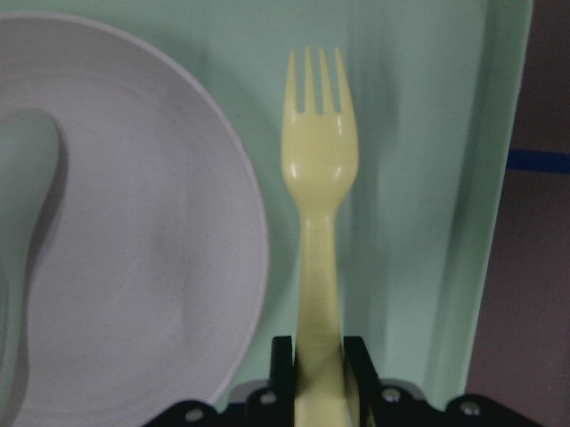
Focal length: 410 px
Question: If I'm looking through this camera, how far away is point <20, 149>? No need to be exact.
Answer: 19 centimetres

Question: What distance is point <103, 408> from the camera at? No need to be exact.
Answer: 20 centimetres

Question: In this picture, how far from the camera is point <54, 238>? No need to be exact.
Answer: 20 centimetres

Question: Is point <481, 196> out past 30 centimetres from the camera?
Answer: no

